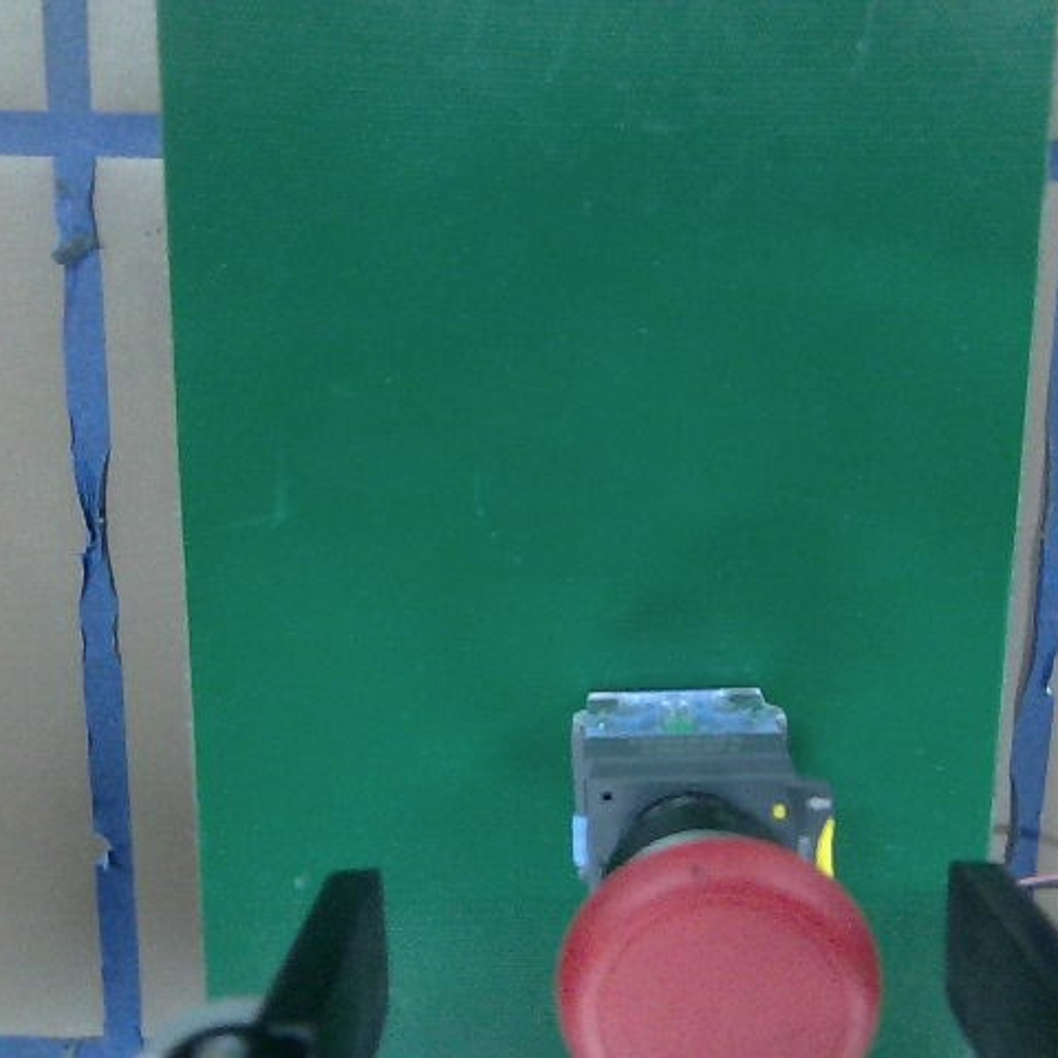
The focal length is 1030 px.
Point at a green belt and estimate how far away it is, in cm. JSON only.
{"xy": [600, 397], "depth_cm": 18.2}
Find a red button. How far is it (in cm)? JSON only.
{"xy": [719, 973], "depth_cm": 14.0}
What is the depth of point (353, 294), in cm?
17.7
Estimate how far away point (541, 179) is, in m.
0.175
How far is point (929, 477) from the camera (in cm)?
18.5
